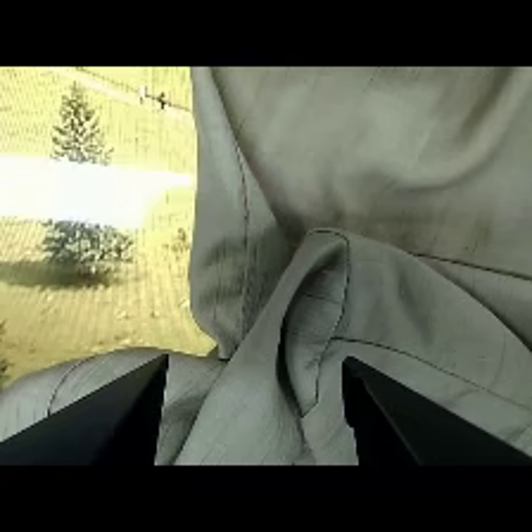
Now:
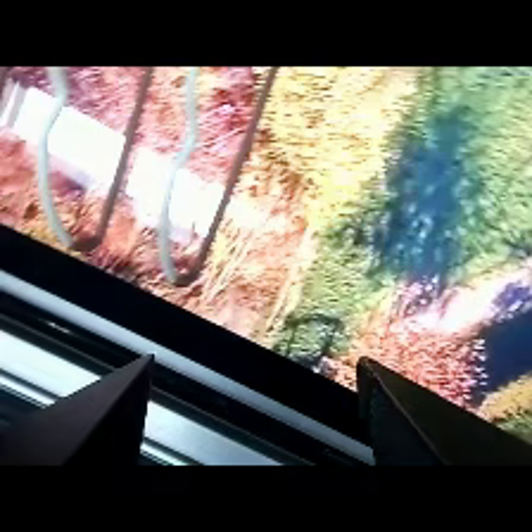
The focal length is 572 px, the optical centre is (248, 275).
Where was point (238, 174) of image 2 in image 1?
out of view
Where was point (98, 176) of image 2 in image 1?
out of view
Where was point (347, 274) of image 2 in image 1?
out of view
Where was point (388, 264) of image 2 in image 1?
out of view
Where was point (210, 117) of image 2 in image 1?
out of view
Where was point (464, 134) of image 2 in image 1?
out of view
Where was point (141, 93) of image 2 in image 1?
out of view
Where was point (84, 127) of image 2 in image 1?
out of view
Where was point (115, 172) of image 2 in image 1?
out of view
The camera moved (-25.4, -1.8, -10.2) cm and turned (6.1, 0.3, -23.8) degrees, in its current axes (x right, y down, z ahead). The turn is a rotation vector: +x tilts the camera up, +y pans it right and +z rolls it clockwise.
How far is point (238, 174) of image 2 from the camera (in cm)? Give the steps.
Same point in image 1: out of view, so can't triangulate
Depth by eye ~ 37.3 cm
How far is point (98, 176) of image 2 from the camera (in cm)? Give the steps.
Same point in image 1: out of view, so can't triangulate
Depth by eye ~ 37.9 cm
